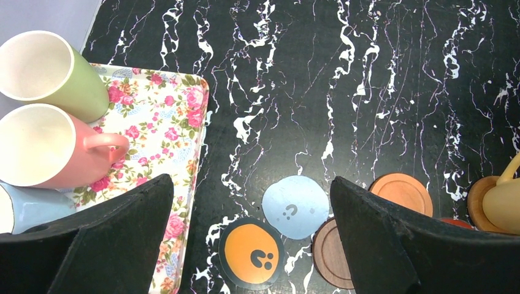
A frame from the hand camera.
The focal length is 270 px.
Gripper fingertips — closer to the pale blue cup located at column 33, row 206 or the orange-brown coaster located at column 396, row 187?
[1] the pale blue cup
[2] the orange-brown coaster
1
sideways offset the green cup located at column 48, row 76 vs gripper
[1] 251 millimeters right
[2] 251 millimeters left
2
After a 200 millimeters push forward along its pointing axis, is the end effector still shy of the pink cup located at column 65, row 168?
[1] Yes
[2] No
2
Given the gripper's current pointing direction, how far ahead of the fingertips is the floral tray located at column 156, row 113?
[1] 616 millimeters
[2] 1095 millimeters
[3] 195 millimeters
[4] 347 millimeters
3
sideways move needed to align with the pink cup located at column 65, row 168?
[1] 181 millimeters left
[2] 181 millimeters right
1
